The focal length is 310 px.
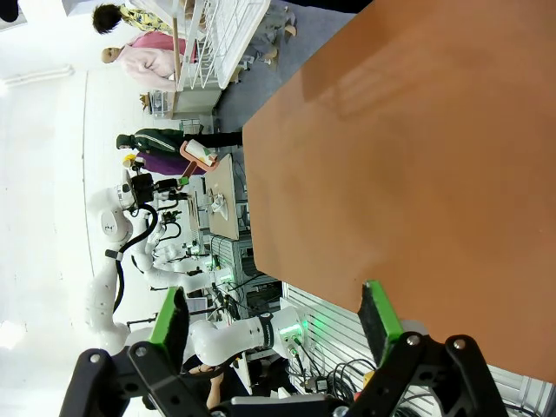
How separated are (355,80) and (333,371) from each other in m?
0.83

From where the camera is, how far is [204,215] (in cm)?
283.7

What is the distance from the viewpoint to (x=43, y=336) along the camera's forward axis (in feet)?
8.85

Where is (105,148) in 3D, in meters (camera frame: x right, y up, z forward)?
(-1.983, 0.752, 3.180)

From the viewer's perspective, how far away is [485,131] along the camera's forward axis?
331mm

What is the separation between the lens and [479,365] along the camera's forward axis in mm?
78

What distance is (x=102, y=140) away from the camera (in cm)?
317.1

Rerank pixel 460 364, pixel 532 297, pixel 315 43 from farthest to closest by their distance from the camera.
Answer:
pixel 315 43, pixel 532 297, pixel 460 364

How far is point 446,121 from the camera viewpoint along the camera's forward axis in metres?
0.39

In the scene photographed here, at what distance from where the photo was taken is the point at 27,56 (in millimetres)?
2534

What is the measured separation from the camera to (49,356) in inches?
105.94

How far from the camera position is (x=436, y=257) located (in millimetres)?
438

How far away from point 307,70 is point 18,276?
12.268 ft

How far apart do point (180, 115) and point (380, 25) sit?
350.3cm

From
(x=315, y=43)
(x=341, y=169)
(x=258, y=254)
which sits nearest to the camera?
(x=341, y=169)

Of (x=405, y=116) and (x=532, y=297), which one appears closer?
(x=532, y=297)

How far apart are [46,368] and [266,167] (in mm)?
3673

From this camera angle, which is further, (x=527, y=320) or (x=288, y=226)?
(x=288, y=226)

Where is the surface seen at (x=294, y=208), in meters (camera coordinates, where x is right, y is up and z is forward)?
(0.049, 0.017, 0.950)

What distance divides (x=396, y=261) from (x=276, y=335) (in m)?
0.67

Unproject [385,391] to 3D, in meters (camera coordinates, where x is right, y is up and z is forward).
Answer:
(0.030, -0.049, 0.075)

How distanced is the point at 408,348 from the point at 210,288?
2610 millimetres
